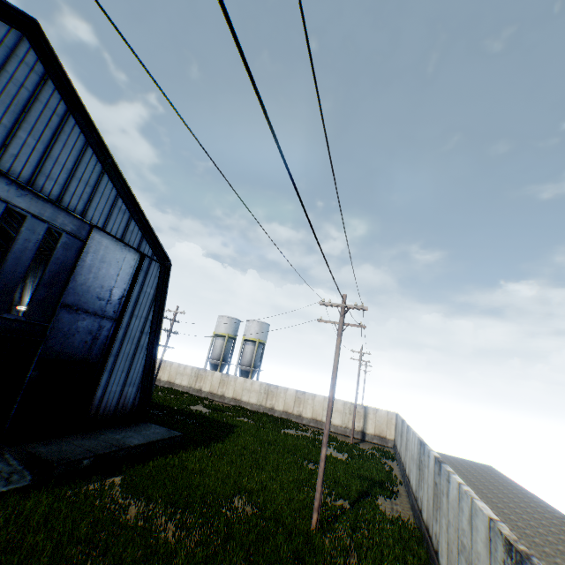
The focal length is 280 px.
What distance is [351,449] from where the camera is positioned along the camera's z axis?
2577 cm

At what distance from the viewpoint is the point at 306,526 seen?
1070 cm

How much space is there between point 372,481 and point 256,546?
37.6ft

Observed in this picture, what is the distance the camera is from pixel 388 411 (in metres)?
32.3

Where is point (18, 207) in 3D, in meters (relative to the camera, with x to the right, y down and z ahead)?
(-11.14, -3.15, 11.95)

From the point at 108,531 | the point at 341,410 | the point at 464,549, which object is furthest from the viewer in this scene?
the point at 341,410

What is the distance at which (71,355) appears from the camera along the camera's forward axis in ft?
48.4

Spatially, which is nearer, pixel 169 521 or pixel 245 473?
pixel 169 521

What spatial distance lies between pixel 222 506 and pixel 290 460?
856cm

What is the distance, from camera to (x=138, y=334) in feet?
61.3

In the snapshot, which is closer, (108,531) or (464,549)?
(464,549)

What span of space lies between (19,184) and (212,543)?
15.6 metres

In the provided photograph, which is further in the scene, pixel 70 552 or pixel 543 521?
pixel 543 521

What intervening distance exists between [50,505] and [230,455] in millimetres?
9532

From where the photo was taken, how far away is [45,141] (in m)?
12.8

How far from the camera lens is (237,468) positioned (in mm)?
15547

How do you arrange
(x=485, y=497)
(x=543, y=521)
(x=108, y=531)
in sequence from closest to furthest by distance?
1. (x=108, y=531)
2. (x=543, y=521)
3. (x=485, y=497)

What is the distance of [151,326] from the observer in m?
19.6

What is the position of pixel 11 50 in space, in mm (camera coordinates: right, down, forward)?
(-10976, -9370, 11422)

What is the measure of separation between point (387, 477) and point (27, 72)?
98.4ft

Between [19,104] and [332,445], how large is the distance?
30.8m

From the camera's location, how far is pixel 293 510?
12.6 meters

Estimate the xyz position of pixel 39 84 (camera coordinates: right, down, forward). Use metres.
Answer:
(-10.69, -8.71, 12.41)
